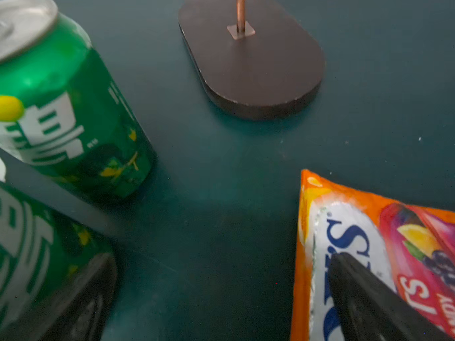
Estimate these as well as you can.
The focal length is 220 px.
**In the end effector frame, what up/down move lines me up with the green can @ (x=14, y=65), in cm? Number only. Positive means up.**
7.2

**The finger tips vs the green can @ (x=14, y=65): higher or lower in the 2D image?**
lower

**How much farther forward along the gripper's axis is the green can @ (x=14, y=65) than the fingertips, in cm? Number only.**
3.4

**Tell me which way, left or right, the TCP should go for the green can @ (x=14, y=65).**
left

